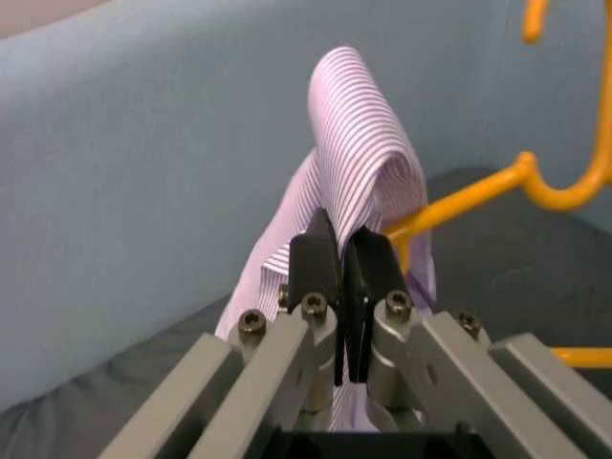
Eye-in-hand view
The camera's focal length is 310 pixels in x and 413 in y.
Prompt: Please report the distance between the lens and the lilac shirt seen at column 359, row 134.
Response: 122 millimetres

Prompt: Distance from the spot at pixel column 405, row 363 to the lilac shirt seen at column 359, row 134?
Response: 66 millimetres

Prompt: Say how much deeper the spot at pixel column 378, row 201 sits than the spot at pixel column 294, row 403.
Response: 57 millimetres

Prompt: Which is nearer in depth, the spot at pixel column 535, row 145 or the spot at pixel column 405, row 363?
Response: the spot at pixel column 405, row 363

